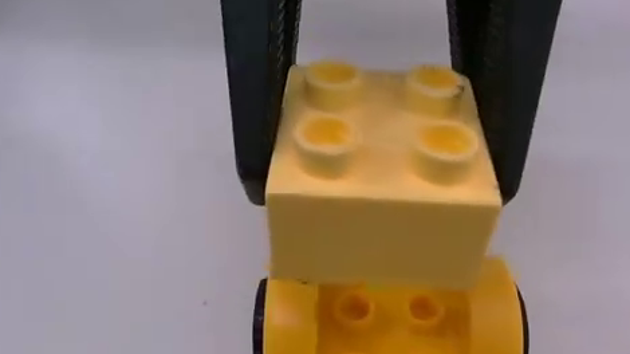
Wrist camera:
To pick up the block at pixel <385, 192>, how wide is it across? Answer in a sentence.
The true width of the block at pixel <385, 192> is 3.1 centimeters.
